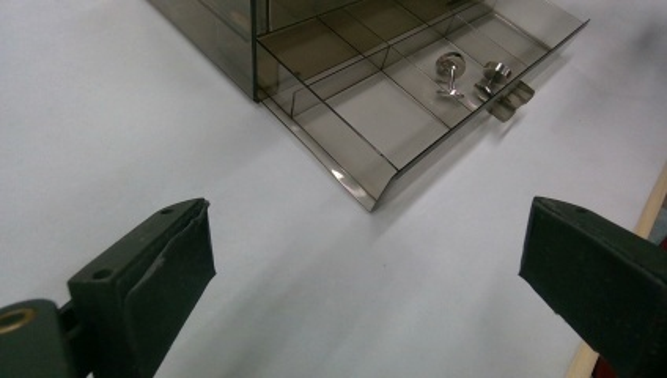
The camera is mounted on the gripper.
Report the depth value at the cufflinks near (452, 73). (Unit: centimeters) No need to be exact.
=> 23
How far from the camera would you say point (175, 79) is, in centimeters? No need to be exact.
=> 18
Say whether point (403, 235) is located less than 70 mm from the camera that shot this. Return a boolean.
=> False
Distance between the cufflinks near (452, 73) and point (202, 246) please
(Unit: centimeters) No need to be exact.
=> 20
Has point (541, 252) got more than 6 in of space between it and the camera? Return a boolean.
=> False
